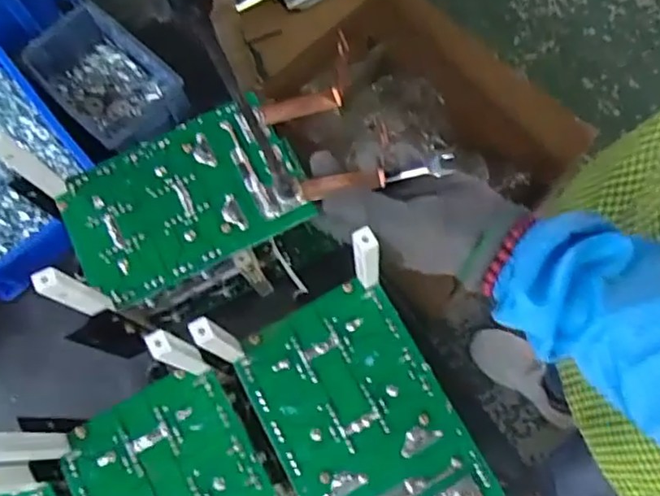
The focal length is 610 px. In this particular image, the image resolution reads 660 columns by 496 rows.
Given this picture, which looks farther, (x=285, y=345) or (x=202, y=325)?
(x=285, y=345)

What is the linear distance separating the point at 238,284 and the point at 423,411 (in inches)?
7.72

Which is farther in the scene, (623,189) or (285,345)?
(623,189)

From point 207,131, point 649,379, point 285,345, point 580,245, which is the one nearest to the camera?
point 649,379

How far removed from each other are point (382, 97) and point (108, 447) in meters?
0.94

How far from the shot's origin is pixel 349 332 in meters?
0.41

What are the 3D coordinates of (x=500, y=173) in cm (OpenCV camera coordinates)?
(31.5, -13.8, 112.8)

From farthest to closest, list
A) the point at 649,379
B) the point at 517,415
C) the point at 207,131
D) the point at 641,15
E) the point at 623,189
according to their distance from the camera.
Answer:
1. the point at 641,15
2. the point at 517,415
3. the point at 623,189
4. the point at 207,131
5. the point at 649,379

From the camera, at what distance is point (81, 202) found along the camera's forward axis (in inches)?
17.88

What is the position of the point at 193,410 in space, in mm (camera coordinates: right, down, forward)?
(-89, 106, 404)

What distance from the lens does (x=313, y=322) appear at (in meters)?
0.42

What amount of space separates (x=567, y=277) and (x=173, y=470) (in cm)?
27.3

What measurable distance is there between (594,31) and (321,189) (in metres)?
1.30

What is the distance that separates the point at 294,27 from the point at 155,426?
4.183 feet

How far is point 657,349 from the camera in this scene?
0.33 m

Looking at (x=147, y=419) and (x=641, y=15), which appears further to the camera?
(x=641, y=15)

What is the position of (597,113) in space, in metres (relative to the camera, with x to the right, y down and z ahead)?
(0.615, -0.310, 1.397)

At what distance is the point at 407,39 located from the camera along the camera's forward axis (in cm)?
124.5

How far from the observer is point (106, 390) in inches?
20.43

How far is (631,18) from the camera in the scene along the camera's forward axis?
1.47 metres

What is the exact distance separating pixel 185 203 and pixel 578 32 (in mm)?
1341

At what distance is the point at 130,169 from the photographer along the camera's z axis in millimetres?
458

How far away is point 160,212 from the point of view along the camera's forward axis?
0.45 meters
